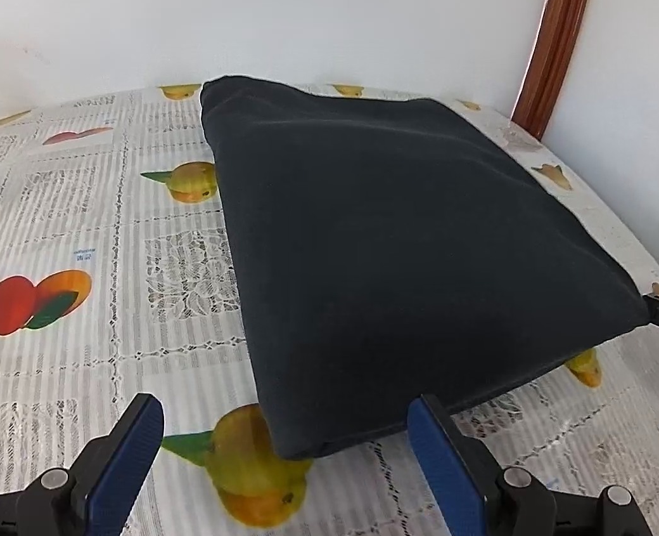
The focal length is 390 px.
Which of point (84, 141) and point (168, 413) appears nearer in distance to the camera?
point (168, 413)

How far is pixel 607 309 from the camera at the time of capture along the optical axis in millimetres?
199

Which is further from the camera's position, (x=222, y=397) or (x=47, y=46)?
(x=47, y=46)

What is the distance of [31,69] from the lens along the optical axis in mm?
365

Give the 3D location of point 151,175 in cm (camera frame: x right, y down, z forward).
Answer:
(-15.9, -8.7, 32.2)

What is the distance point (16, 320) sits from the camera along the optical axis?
0.193m

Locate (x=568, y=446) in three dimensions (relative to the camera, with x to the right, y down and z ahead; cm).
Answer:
(16.9, 11.7, 21.1)

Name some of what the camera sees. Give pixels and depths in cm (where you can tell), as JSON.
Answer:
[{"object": "folded dark navy garment", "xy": [393, 250]}, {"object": "fruit-print tablecloth", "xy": [52, 300], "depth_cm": 21.0}]

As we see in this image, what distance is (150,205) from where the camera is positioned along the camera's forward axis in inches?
11.48

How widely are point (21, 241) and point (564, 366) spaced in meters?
0.442

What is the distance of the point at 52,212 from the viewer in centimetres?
27.1

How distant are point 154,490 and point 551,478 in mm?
233

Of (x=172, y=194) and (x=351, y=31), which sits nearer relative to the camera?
(x=172, y=194)

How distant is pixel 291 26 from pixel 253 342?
0.494m

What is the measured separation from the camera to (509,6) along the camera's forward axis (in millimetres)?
557

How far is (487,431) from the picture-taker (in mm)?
208

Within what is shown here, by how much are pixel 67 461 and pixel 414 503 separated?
18.2 cm

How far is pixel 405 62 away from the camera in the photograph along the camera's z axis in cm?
59.6
